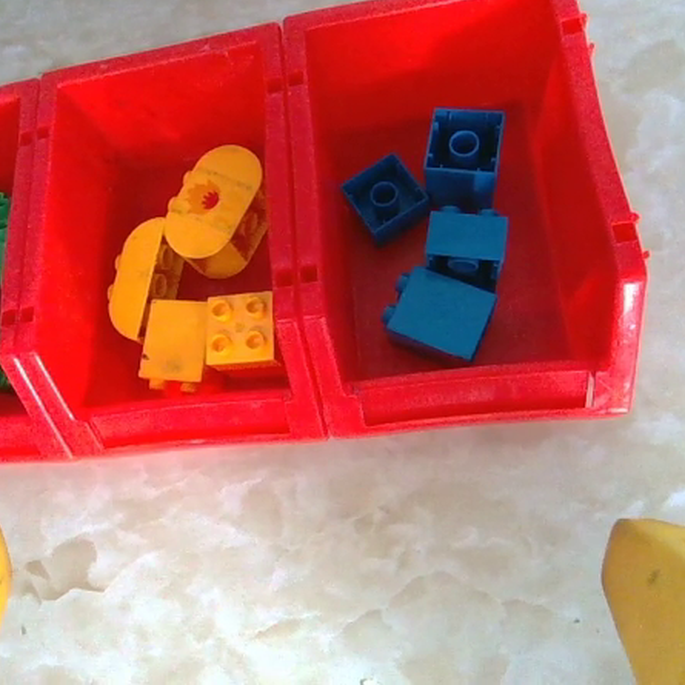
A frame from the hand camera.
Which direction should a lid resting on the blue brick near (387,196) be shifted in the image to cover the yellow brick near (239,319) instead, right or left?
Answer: left
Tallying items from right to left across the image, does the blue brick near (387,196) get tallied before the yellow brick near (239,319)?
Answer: yes
